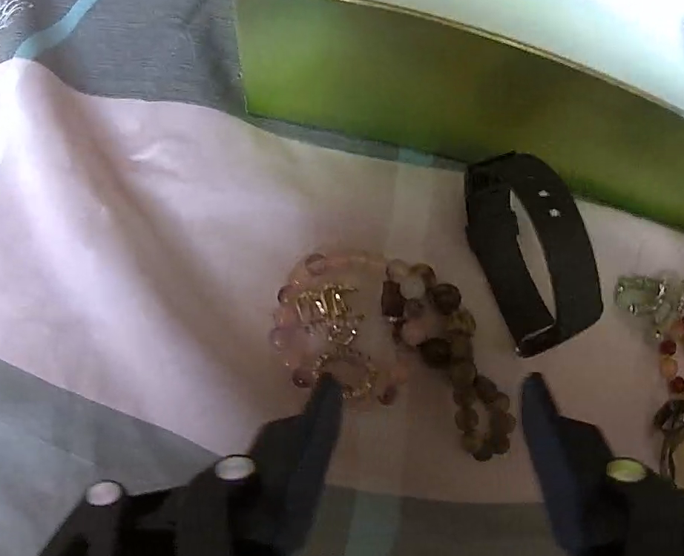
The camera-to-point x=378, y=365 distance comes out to 159 mm.
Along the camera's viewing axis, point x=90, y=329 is 153 mm out.
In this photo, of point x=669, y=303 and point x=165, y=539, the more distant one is point x=669, y=303.
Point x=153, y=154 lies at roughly 174 mm from the camera.
